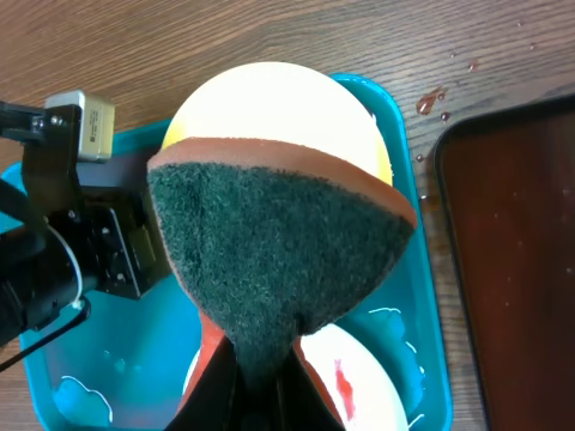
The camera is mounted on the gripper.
The nearer to the camera, of the sponge at pixel x=282, y=240 and the spot at pixel x=28, y=272, is the sponge at pixel x=282, y=240.
The distance from the camera to the spot at pixel x=532, y=262 comes out to 0.287 m.
Between the spot at pixel x=435, y=134 and the spot at pixel x=46, y=200, the one that comes first in depth is the spot at pixel x=46, y=200.
Measured point to point, the sponge at pixel x=282, y=240 and the spot at pixel x=77, y=189 are 0.198 m apart.
